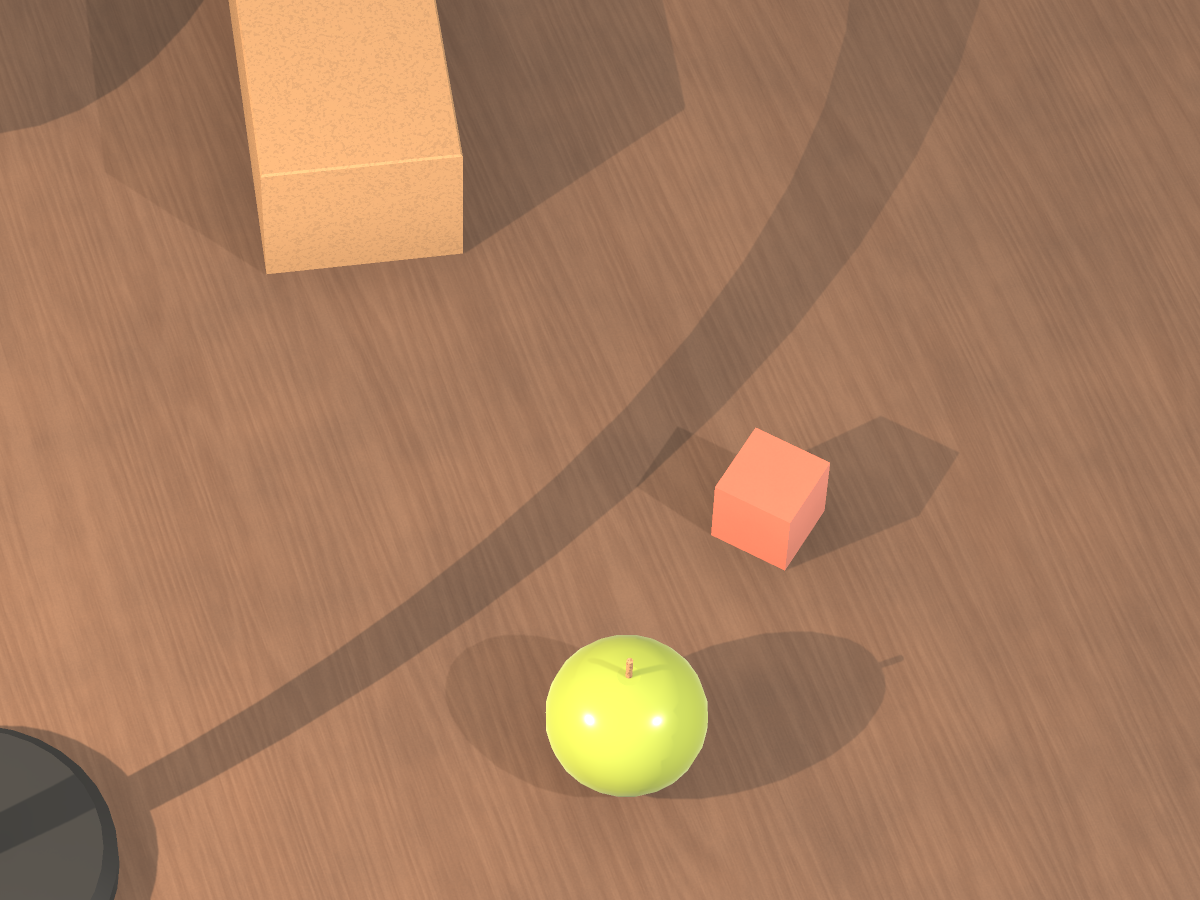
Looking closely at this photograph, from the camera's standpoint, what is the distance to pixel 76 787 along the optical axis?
5.296 ft

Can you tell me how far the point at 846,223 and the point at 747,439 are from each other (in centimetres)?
14.3

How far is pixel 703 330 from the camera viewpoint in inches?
69.47

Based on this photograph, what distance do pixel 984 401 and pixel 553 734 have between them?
0.249 metres

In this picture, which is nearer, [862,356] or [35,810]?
[35,810]

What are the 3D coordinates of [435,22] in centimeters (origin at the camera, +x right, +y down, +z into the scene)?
(-6.6, -17.2, 177.0)

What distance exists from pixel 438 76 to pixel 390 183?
1.96 inches

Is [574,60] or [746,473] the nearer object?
[746,473]

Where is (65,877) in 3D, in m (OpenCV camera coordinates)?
(-0.193, 0.155, 1.592)

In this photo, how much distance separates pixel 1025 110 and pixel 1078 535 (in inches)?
8.42

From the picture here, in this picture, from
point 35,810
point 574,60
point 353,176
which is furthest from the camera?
point 574,60

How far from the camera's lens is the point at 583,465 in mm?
1725

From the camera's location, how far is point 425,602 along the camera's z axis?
5.532 feet

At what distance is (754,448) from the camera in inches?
66.60

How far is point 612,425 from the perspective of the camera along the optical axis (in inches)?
68.36

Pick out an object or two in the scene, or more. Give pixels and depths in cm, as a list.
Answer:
- block (770,498): 167.8 cm

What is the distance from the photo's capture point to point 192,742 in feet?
5.405

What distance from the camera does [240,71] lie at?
5.941ft
